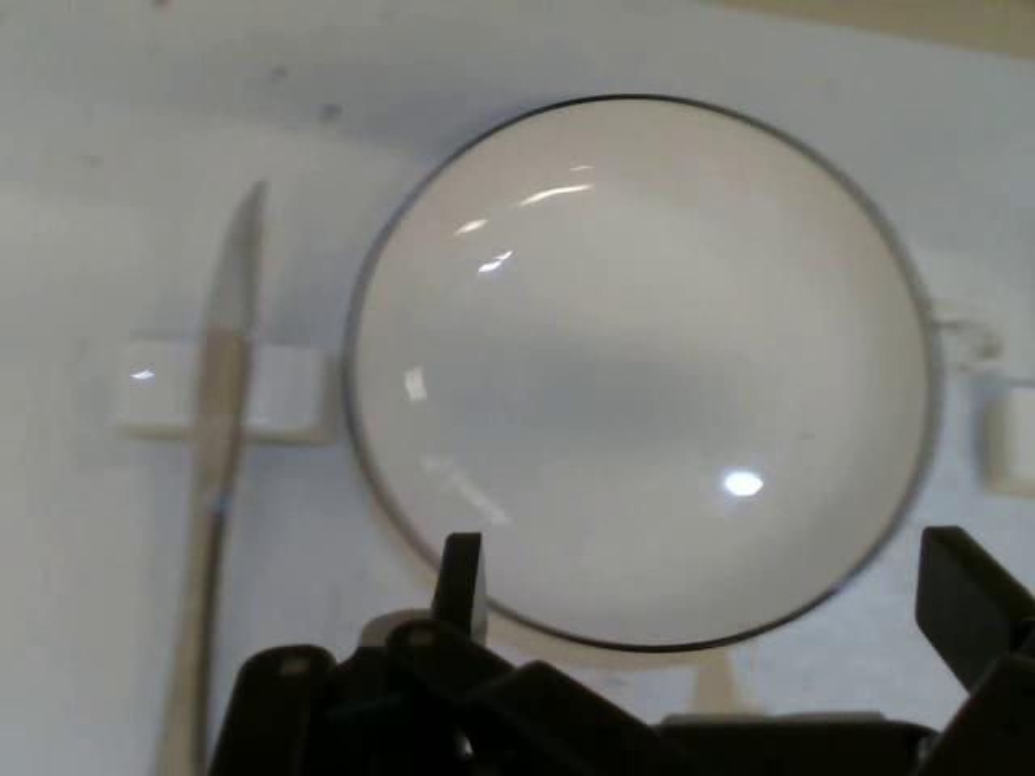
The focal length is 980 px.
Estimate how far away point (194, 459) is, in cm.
34.3
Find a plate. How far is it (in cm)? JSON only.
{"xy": [647, 364], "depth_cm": 33.8}
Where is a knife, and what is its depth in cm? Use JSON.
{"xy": [215, 469], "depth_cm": 34.0}
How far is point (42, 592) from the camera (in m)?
0.334
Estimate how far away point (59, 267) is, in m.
0.371
